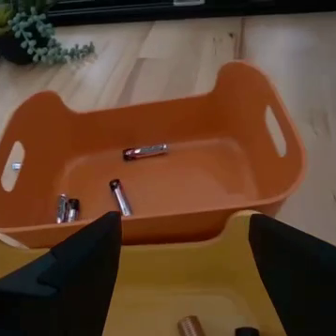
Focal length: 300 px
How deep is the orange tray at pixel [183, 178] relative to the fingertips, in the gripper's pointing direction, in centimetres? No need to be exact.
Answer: The orange tray at pixel [183, 178]: 16 centimetres.
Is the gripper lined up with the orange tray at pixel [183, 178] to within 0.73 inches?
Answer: no
